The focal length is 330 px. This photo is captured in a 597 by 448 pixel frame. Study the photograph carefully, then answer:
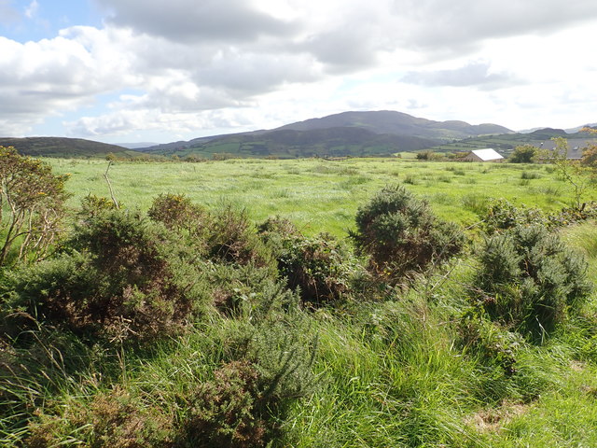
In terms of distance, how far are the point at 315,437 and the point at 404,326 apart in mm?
2092

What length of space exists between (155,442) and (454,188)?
79.3 feet

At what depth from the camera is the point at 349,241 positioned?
10.8 meters

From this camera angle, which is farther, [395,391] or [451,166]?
[451,166]

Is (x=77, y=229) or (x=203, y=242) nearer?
(x=77, y=229)

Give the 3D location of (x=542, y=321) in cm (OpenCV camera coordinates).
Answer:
(377, 151, 514)

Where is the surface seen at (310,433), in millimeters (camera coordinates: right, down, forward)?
(107, 1923, 3057)

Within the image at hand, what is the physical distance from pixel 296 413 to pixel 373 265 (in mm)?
5093

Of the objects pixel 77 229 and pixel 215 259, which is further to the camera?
pixel 215 259

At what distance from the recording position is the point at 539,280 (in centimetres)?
547

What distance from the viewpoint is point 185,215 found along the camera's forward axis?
780 cm

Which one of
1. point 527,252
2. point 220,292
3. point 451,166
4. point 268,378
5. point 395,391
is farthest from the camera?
point 451,166

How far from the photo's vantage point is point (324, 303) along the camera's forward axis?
6.50m

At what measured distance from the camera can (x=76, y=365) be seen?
3.37 metres

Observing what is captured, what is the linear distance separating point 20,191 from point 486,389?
24.1 feet

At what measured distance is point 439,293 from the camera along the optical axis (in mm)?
5727

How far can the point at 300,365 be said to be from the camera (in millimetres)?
3143

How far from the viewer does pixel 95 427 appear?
8.53ft

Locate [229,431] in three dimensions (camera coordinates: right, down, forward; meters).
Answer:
(-0.56, 1.66, 2.66)

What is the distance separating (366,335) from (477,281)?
266cm

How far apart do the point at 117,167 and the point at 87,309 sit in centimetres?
3914

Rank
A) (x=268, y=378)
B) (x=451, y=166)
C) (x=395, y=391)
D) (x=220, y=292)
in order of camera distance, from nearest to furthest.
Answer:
(x=268, y=378), (x=395, y=391), (x=220, y=292), (x=451, y=166)

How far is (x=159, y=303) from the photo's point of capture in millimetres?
3752
